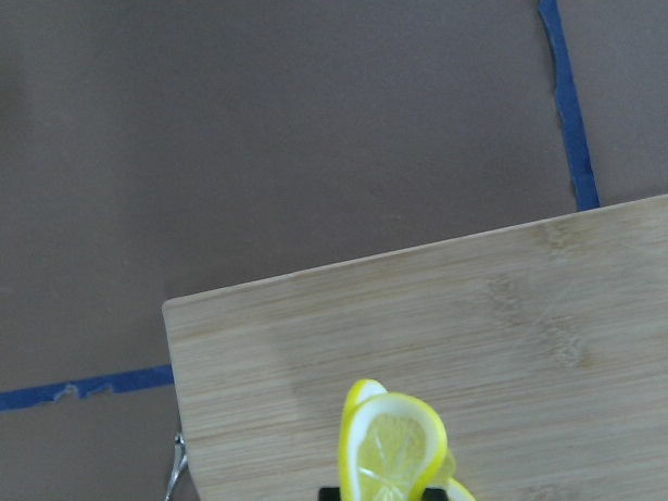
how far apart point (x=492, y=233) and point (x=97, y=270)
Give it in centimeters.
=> 20.1 cm
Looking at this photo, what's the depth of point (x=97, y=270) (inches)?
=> 10.4 in
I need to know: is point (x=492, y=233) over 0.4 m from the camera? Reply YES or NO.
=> NO
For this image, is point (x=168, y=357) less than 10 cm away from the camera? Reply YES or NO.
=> NO
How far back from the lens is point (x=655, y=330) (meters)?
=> 0.220 m
